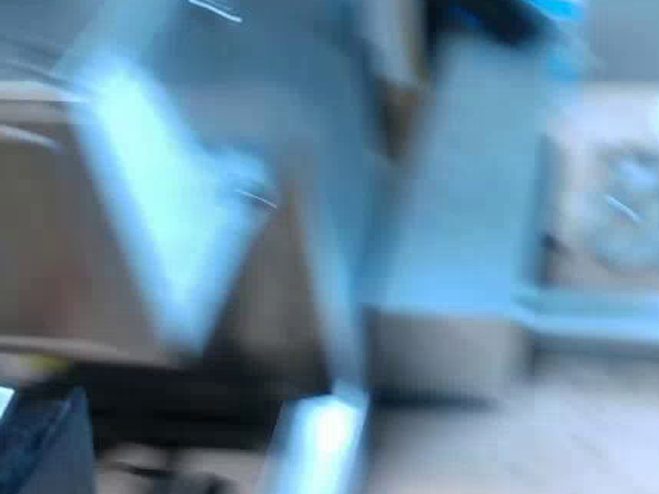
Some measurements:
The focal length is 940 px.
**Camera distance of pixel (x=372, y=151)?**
49.7 centimetres or so.

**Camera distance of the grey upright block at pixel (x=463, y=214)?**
49.9 centimetres or so.

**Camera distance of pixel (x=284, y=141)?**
34.4 centimetres or so.

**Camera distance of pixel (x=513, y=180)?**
51.2 centimetres or so.

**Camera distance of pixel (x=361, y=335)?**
47.5 centimetres or so.

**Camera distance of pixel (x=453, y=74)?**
58.8 centimetres or so.

